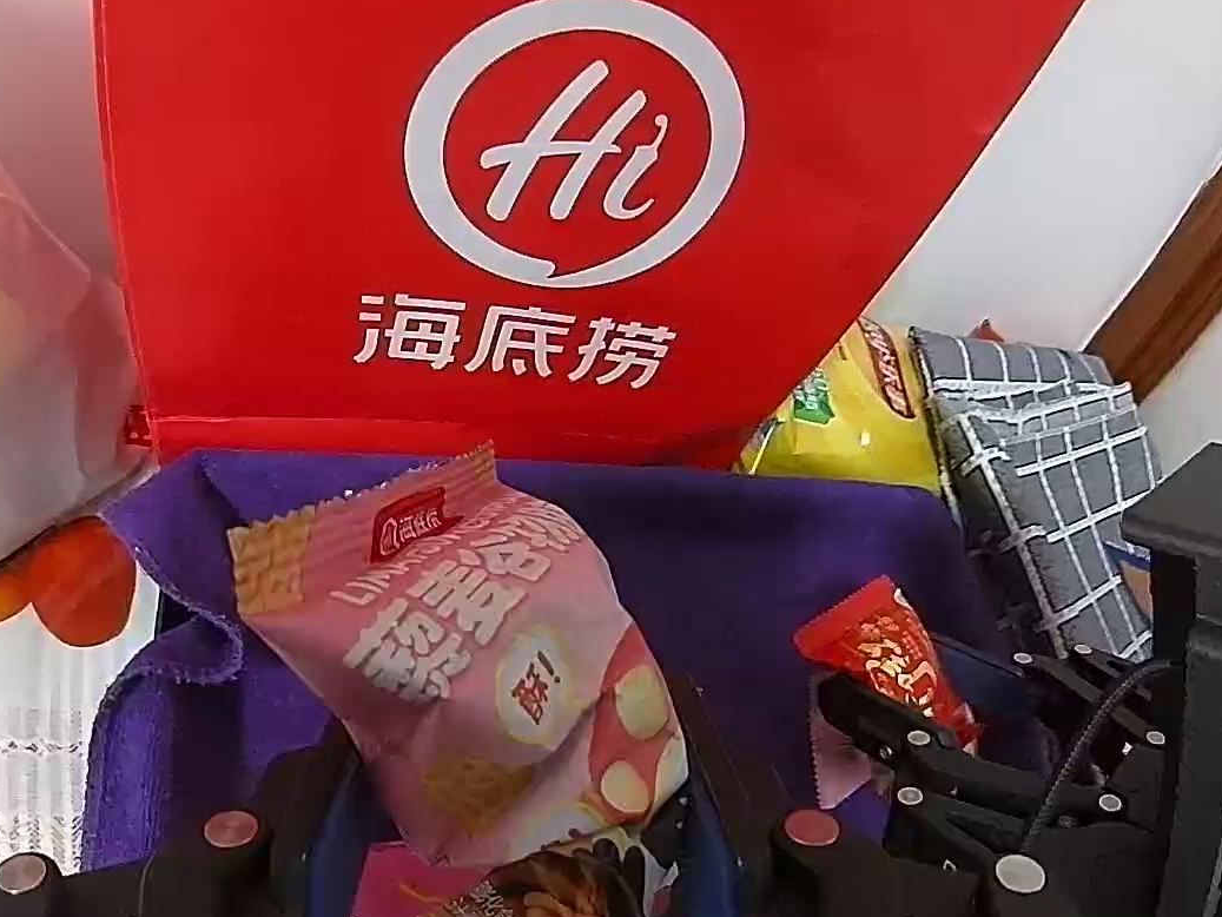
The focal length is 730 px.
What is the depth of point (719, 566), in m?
0.284
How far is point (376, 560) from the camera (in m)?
0.094
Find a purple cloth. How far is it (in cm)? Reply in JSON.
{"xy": [718, 562], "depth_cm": 28.4}
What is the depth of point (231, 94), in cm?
12.8
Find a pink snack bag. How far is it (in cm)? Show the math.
Pixel: (443, 605)
Opposite edges: (373, 488), (551, 844)
Span in the image = sqrt((551 - 373)^2 + (844 - 488)^2) = 398 px
True span: about 5.1 cm
Depth = focal length * true span / span in the image = 730 * 5.1 / 398 = 9.4 cm
